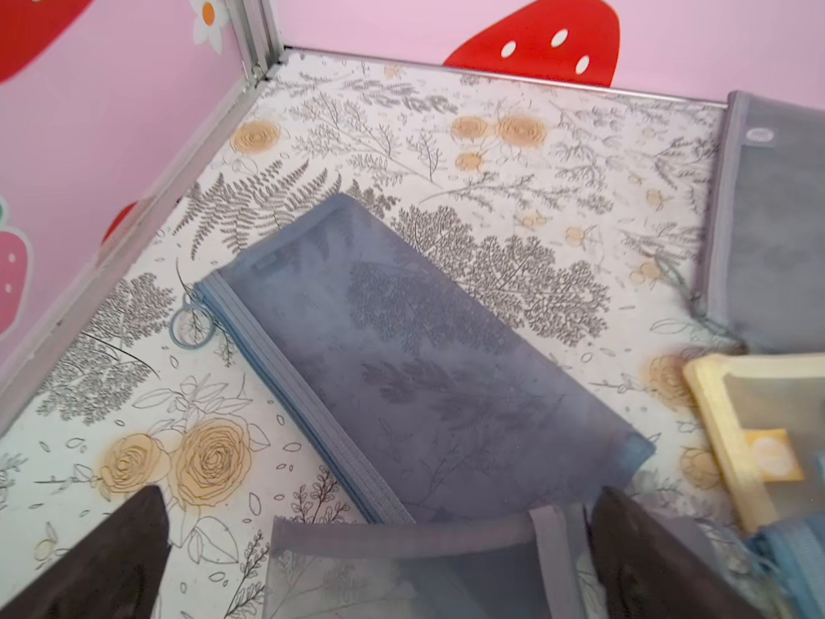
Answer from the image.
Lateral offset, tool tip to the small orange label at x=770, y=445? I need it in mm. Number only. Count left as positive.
-174
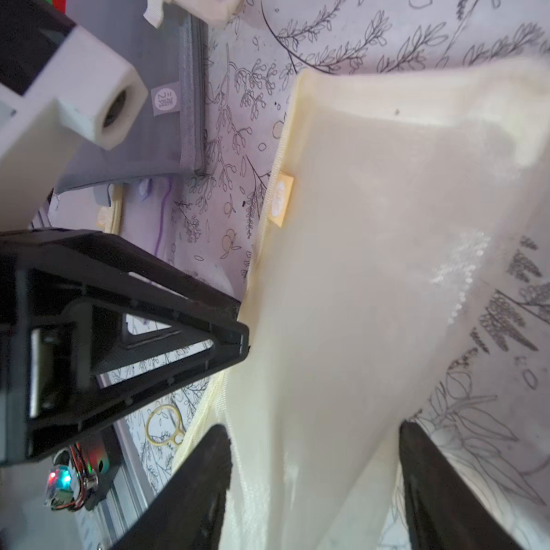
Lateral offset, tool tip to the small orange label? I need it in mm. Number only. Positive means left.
+15
